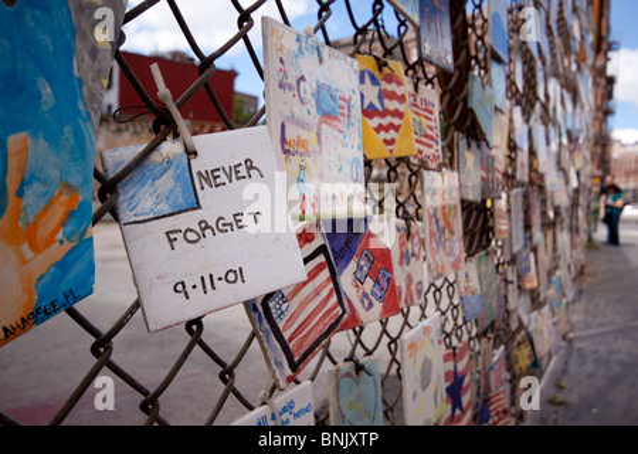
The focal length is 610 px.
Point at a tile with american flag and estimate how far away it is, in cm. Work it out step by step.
Location: (299, 311)
Endpoints: (275, 382), (322, 233)
Apparent span = √((322 − 275)² + (382 − 233)²) = 156 px
Real span ≈ 15.3 cm
Depth = focal length × real span / apparent span = 610 × 15.3 / 156 = 59.8 cm
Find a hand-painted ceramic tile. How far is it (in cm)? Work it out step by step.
Location: (204, 224)
Endpoints: (203, 135), (204, 314)
Apparent span = √((204 − 203)² + (314 − 135)²) = 179 px
Real span ≈ 14.7 cm
Depth = focal length × real span / apparent span = 610 × 14.7 / 179 = 50.1 cm
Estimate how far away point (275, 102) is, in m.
0.563
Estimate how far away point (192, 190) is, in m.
0.499
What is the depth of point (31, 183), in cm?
42.3
